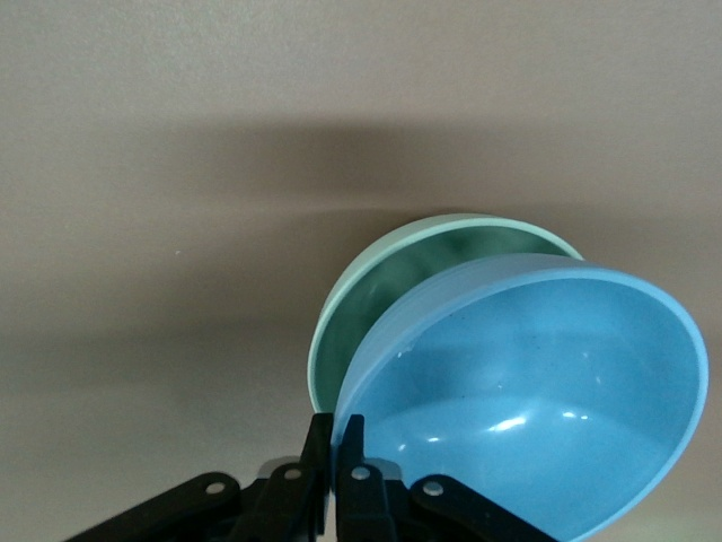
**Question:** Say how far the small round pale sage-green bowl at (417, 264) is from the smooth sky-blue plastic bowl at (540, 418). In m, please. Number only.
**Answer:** 0.089

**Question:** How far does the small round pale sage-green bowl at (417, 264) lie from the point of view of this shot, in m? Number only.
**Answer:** 0.218

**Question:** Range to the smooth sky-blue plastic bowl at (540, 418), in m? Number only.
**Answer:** 0.190

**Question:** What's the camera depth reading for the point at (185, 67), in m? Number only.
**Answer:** 0.178

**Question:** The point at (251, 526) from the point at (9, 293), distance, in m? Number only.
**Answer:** 0.188

